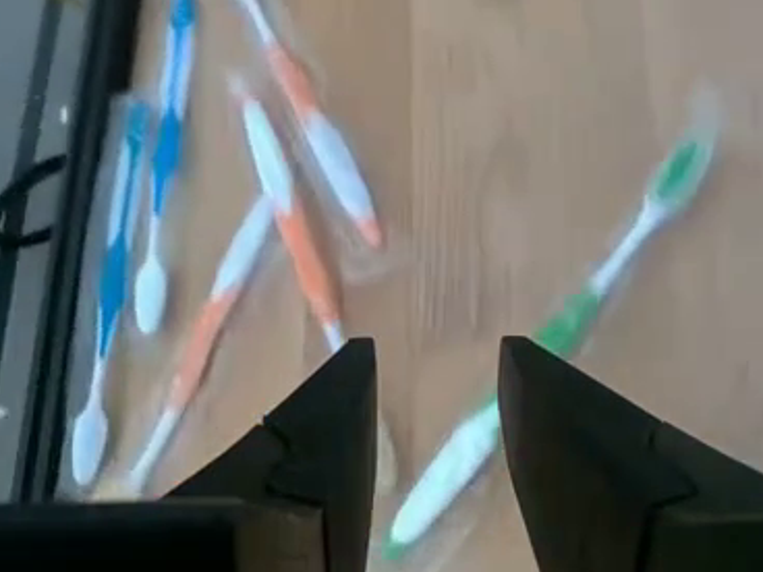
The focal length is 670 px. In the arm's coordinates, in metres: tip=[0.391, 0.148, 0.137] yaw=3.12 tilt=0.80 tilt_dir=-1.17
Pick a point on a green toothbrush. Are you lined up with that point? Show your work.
Green toothbrush: pixel (463, 454)
Where the gripper would land, going straight down: (560, 430)
Offset right in the image ≈ -0.034 m
Offset up in the image ≈ -0.007 m
Image right, in the arm's axes = (cos(yaw), sin(yaw)) = (cos(3.12), sin(3.12)) = (-1.000, 0.022)
Image up, in the arm's axes = (-sin(yaw), cos(yaw)) = (-0.022, -1.000)
Move = offset right · image right + offset up · image up = -0.034 · (-1.000, 0.022) + (-0.007) · (-0.022, -1.000) = (0.034, 0.006) m
New position = tip + move = (0.391, 0.148) + (0.034, 0.006) = (0.425, 0.154) m
Distance to move = √(0.034² + 0.006²) = 0.035 m
Lined up (within 0.02 m)? 0.035 ≥ 0.02, so no
